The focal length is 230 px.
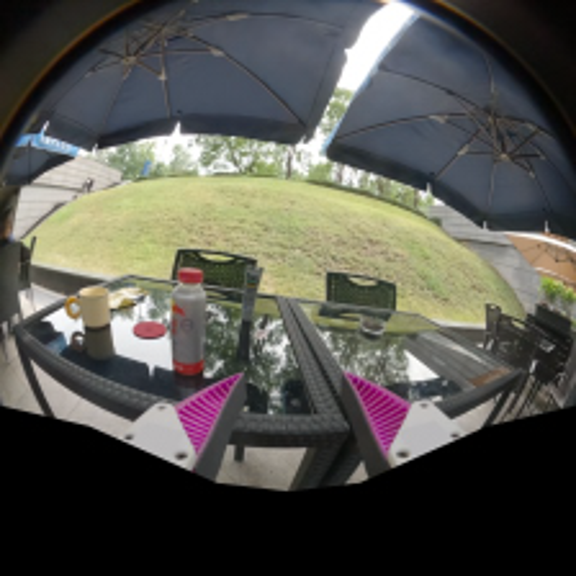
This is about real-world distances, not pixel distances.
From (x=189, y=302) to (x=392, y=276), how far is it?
405.6cm

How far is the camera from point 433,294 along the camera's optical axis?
12.468 feet

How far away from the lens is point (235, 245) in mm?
3543

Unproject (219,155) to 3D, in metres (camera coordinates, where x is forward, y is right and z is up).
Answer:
(4.381, -1.585, 3.047)

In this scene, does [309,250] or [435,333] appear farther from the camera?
[309,250]

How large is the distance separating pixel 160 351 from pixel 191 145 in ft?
18.183

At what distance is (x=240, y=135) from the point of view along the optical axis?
1.636m

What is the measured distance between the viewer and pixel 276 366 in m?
0.443

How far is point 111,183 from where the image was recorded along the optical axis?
4059 millimetres

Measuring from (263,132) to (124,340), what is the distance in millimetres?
1965

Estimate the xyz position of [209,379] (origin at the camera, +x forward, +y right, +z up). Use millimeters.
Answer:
(351, -137, -160)

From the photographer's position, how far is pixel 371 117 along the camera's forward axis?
1.322 metres

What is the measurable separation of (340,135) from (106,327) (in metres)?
2.095

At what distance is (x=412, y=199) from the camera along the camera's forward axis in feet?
15.794

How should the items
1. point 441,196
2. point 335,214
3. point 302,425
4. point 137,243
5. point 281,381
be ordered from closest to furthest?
1. point 302,425
2. point 281,381
3. point 441,196
4. point 137,243
5. point 335,214

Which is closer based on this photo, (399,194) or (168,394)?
(168,394)

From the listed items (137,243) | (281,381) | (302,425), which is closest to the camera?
(302,425)

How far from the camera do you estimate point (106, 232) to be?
10.458 ft

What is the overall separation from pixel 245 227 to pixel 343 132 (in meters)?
2.569

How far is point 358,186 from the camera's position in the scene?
4757mm

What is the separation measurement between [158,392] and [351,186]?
5429 millimetres

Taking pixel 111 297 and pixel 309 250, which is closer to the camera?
pixel 111 297

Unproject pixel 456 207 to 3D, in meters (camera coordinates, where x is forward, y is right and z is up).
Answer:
(1.997, 2.021, 0.968)
